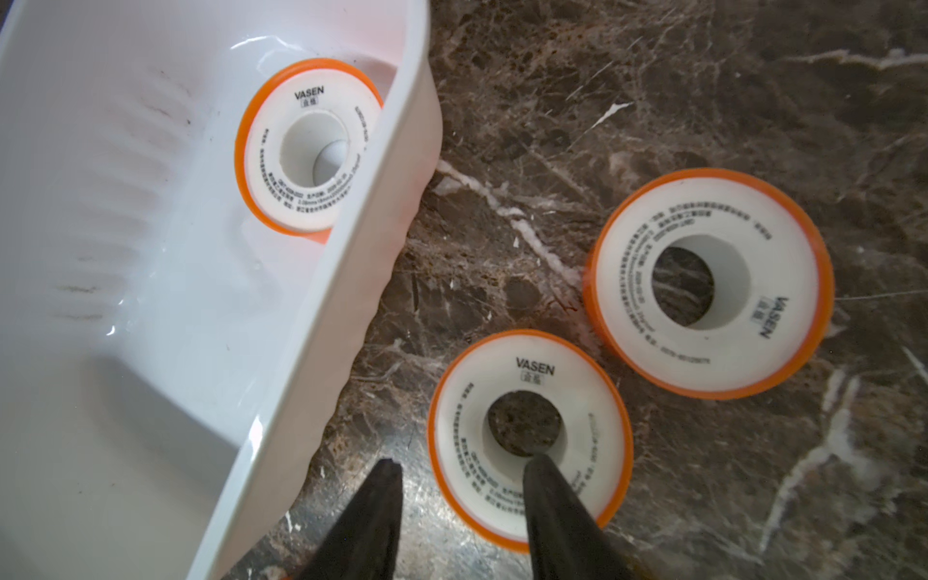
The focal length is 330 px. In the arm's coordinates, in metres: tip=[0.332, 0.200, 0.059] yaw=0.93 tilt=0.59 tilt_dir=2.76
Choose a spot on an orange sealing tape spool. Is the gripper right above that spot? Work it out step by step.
Orange sealing tape spool: at (311, 115)
Spot straight below the gripper: (476, 441)
Gap right in the image ≈ -0.072 m
Gap up in the image ≈ 0.126 m
Image right, in the arm's axes = (cos(yaw), sin(yaw)) = (cos(0.93), sin(0.93)) = (0.598, 0.802)
Image up, in the arm's axes = (-sin(yaw), cos(yaw)) = (-0.802, 0.598)
Move = gap right × image right + gap up × image up = -0.072 × (0.598, 0.802) + 0.126 × (-0.802, 0.598) = (-0.144, 0.018) m
Target = tip + move = (0.332, 0.200) + (-0.144, 0.018) = (0.188, 0.218) m
Distance to move = √((-0.144)² + 0.018²) = 0.145 m
Lined up (within 0.02 m)? 0.145 ≥ 0.02, so no
